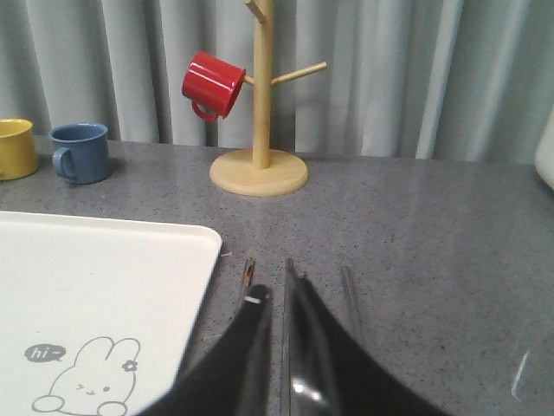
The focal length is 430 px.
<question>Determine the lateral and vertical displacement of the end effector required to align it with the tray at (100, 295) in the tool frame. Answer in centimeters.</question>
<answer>left: 16.6, down: 15.4</answer>
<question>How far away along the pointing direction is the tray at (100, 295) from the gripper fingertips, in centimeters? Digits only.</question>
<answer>24.3</answer>
